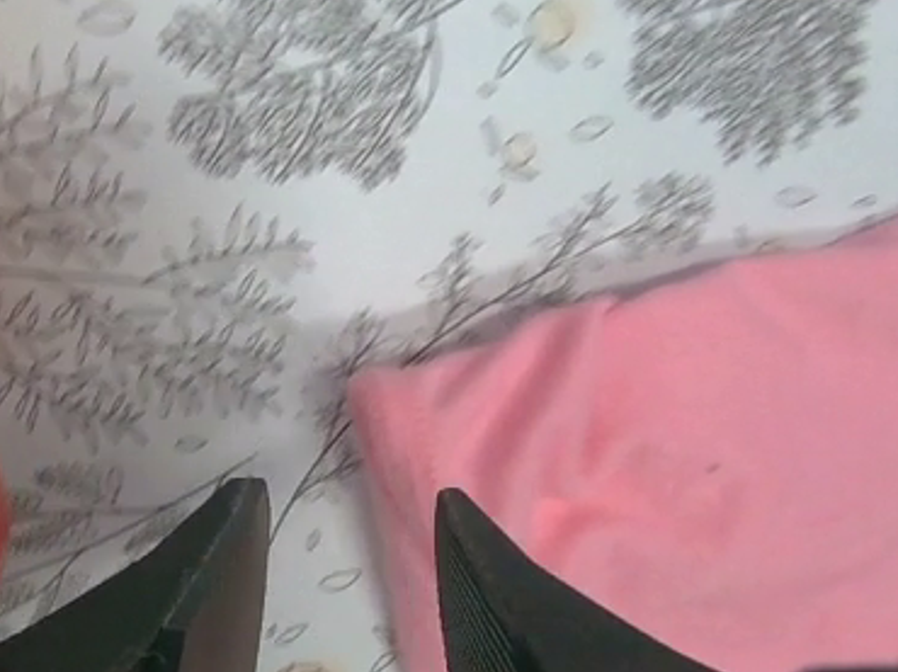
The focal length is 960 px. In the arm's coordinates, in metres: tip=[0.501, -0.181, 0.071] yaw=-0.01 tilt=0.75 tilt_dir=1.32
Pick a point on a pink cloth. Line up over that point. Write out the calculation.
Pink cloth: pixel (860, 452)
Spot straight below the gripper: (294, 437)
Gap right in the picture ~ 0.126 m
Gap up in the picture ~ -0.007 m
Picture right, in the arm's axes = (cos(yaw), sin(yaw)) = (cos(-0.01), sin(-0.01)) = (1.000, -0.010)
Picture up, in the arm's axes = (-sin(yaw), cos(yaw)) = (0.010, 1.000)
Move = gap right * picture right + gap up * picture up = 0.126 * (1.000, -0.010) + (-0.007) * (0.010, 1.000) = (0.126, -0.008) m
Goal = tip + move = (0.501, -0.181) + (0.126, -0.008) = (0.627, -0.189) m
Distance to move = sqrt(0.126**2 + (-0.008)**2) = 0.126 m
Lined up already (within 0.02 m)? 0.126 >= 0.02, so no
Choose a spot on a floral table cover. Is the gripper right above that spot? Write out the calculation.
Floral table cover: pixel (251, 100)
Spot straight below the gripper: (294, 437)
Gap right in the picture ~ -0.008 m
Gap up in the picture ~ 0.068 m
Picture right, in the arm's axes = (cos(yaw), sin(yaw)) = (cos(-0.01), sin(-0.01)) = (1.000, -0.010)
Picture up, in the arm's axes = (-sin(yaw), cos(yaw)) = (0.010, 1.000)
Move = gap right * picture right + gap up * picture up = -0.008 * (1.000, -0.010) + 0.068 * (0.010, 1.000) = (-0.007, 0.068) m
Goal = tip + move = (0.501, -0.181) + (-0.007, 0.068) = (0.494, -0.113) m
Distance to move = sqrt((-0.007)**2 + 0.068**2) = 0.068 m
Lined up (within 0.02 m)? 0.068 >= 0.02, so no
